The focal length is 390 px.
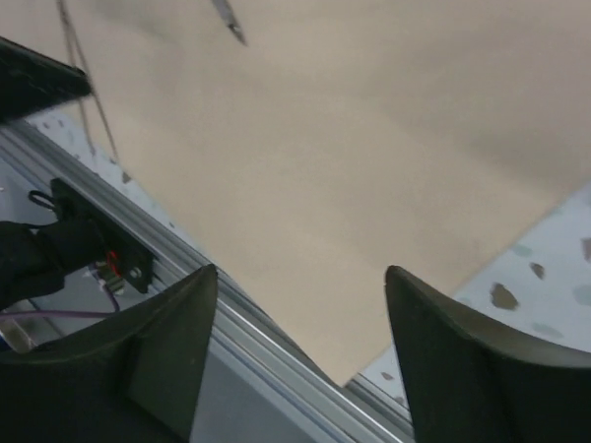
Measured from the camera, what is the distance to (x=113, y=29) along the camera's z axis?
1.145 feet

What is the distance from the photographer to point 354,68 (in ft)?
0.772

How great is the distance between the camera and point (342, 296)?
0.310 metres

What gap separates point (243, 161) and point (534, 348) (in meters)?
0.272

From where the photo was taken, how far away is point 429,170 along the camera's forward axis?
231 mm

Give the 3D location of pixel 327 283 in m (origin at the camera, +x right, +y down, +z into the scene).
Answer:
(0.026, 0.050, 0.314)

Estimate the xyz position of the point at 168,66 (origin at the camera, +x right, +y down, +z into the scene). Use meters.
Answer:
(-0.106, -0.130, 0.327)

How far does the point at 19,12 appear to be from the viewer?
426 millimetres

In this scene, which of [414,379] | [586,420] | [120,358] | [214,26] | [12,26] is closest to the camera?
[586,420]

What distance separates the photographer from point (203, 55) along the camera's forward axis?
0.300 m

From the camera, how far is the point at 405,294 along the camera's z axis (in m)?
0.120

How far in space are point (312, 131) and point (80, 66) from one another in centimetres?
28.5

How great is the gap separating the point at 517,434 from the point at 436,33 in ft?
0.649

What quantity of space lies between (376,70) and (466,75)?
51mm

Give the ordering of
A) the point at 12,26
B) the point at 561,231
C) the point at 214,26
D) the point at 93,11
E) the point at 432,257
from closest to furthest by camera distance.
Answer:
1. the point at 561,231
2. the point at 432,257
3. the point at 214,26
4. the point at 93,11
5. the point at 12,26

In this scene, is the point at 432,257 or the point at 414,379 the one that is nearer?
the point at 414,379

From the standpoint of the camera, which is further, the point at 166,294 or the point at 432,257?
the point at 432,257

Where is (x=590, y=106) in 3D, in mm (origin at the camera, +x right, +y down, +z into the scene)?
(137, -53, 176)

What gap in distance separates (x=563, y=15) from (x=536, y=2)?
0.044ft

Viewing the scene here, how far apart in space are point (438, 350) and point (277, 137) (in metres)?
0.224

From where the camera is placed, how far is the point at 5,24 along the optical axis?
452mm

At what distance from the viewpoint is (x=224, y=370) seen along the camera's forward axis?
46.3cm
